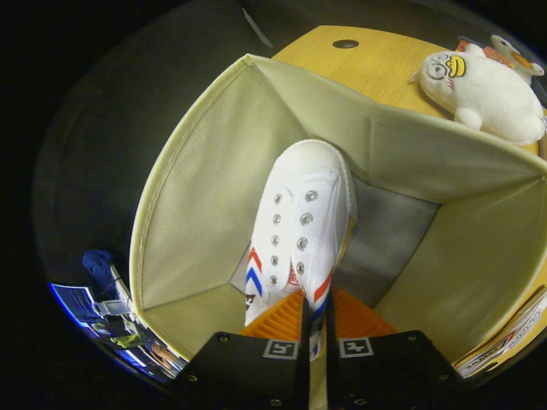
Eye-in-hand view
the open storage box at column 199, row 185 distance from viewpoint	13 centimeters
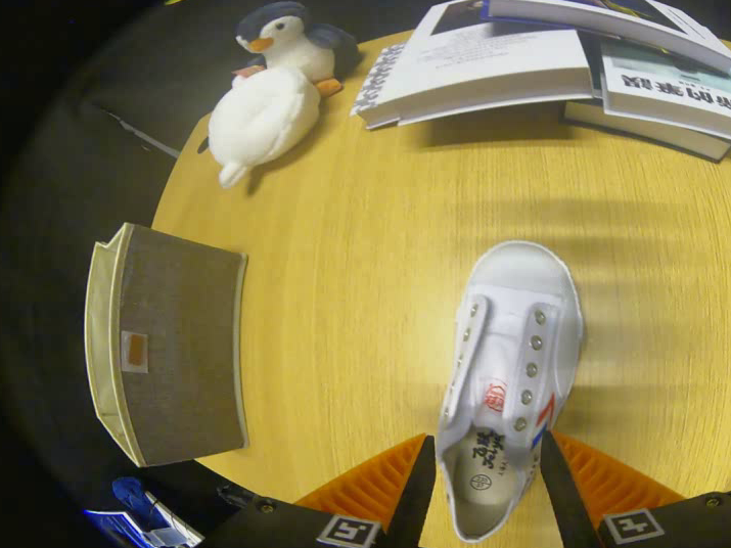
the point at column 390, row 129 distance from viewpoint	35 centimeters
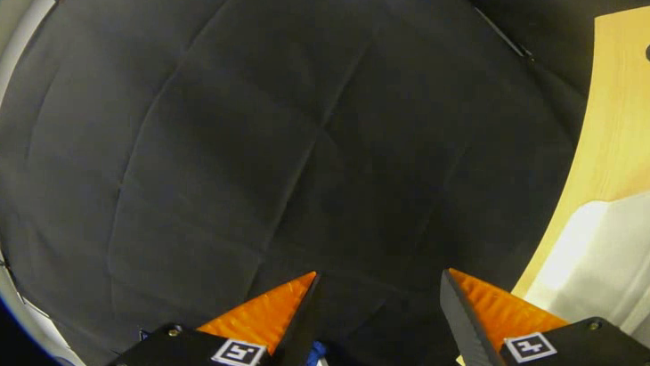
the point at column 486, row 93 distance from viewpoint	67 centimeters
